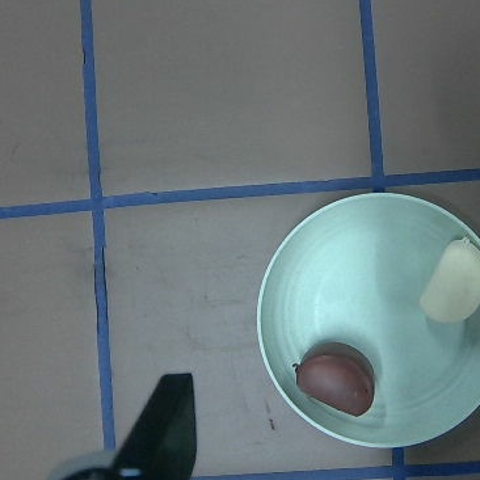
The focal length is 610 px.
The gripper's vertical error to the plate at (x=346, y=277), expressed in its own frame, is 7.0 cm down.
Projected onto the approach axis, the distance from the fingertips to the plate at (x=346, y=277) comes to 34.2 cm.
